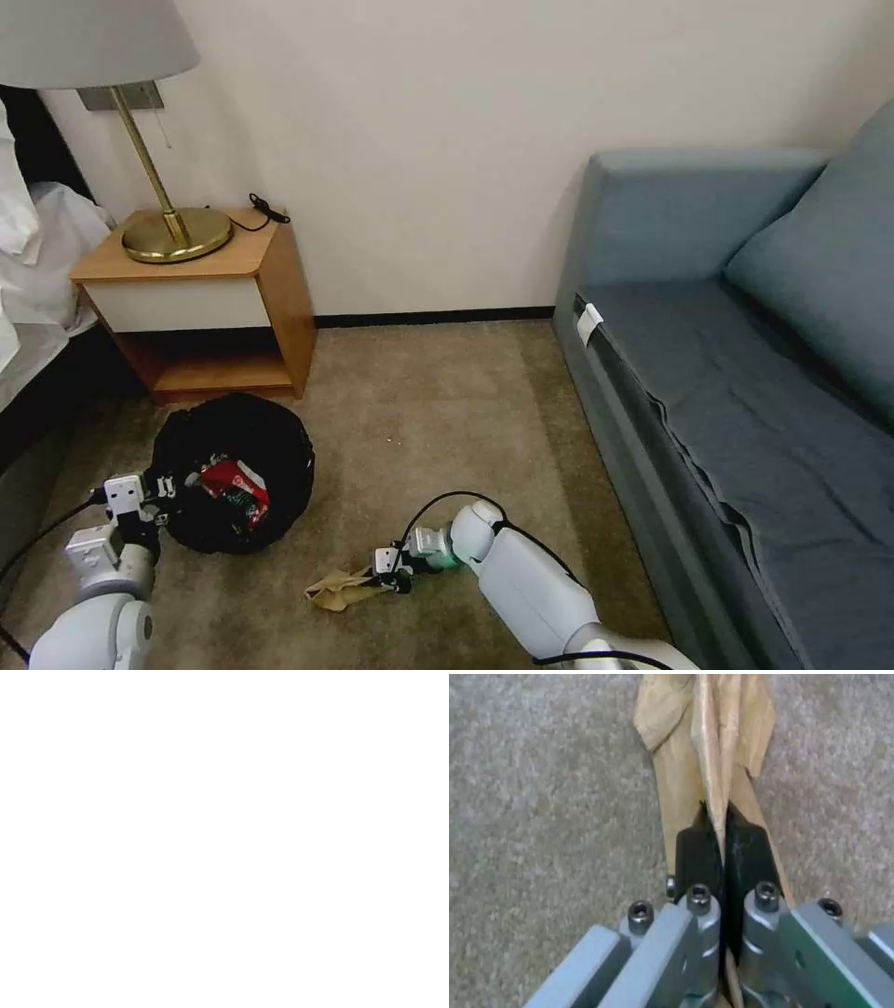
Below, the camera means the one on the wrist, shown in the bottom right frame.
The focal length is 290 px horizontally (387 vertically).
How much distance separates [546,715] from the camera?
14.6 centimetres

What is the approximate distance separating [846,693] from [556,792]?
176mm

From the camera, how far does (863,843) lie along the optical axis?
14.9 centimetres

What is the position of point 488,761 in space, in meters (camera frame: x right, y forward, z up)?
(-0.084, 0.137, 0.028)

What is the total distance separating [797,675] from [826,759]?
4.7 centimetres

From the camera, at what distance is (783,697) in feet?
0.56

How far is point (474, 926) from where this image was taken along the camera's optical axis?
0.12 m

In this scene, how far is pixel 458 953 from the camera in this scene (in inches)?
4.60

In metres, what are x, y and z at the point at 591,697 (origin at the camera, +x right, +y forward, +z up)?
(-0.042, 0.154, 0.057)

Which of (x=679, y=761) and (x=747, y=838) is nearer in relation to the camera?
(x=747, y=838)

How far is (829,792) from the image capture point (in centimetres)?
15.6

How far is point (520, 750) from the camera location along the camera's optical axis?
0.459 feet

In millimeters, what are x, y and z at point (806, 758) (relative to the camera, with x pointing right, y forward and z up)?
(77, 161, 36)

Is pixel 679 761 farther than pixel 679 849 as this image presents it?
Yes

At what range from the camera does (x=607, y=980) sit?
0.07 meters

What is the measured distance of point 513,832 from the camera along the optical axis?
5.13 inches

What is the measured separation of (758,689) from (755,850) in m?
0.08

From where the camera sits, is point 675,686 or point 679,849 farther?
point 675,686

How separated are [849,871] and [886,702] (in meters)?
0.09

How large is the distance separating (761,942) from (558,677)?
0.458ft

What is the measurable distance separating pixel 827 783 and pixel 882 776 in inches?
1.39
